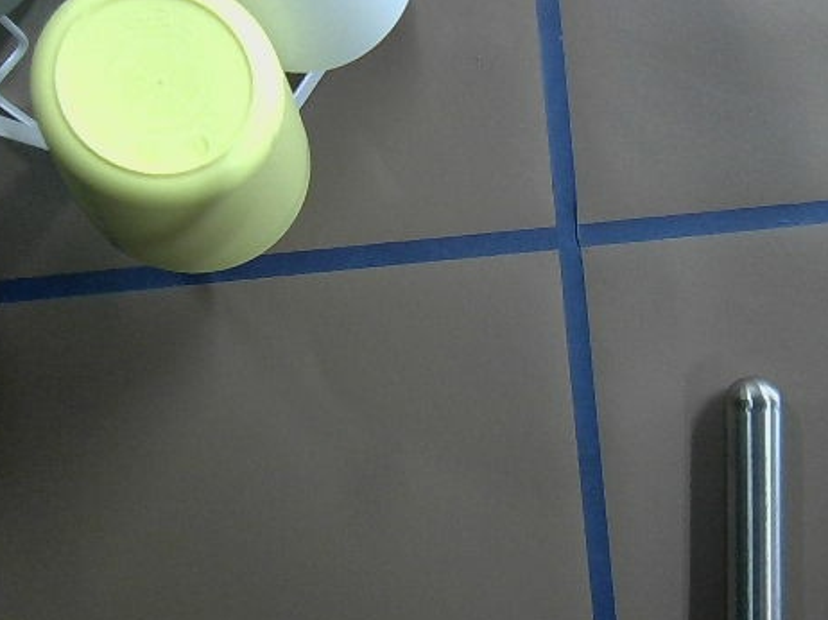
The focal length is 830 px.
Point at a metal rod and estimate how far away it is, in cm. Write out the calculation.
Pixel: (755, 402)
Edges: (734, 561), (781, 560)
Size in pixels = sqrt((781 - 734)^2 + (561 - 560)^2) = 47 px
Real size: about 1.9 cm
Distance = focal length * real size / size in pixels = 830 * 1.9 / 47 = 33.6 cm
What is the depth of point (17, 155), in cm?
34.9
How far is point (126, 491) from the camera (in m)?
0.356
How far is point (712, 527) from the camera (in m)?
0.362
